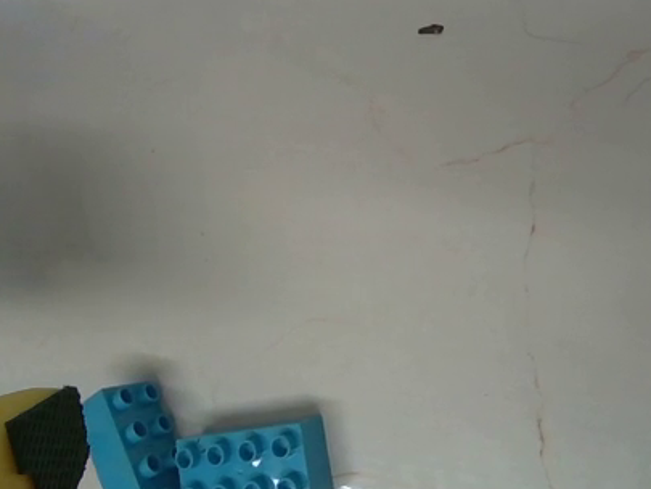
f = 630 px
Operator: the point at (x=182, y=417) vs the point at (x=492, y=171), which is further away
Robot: The point at (x=182, y=417)
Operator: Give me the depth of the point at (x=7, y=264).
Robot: 37.3 centimeters
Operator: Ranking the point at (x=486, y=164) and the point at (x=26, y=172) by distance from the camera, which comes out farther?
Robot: The point at (x=26, y=172)
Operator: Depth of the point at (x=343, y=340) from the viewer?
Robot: 27.2 centimeters
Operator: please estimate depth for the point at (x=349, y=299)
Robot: 27.2 centimeters
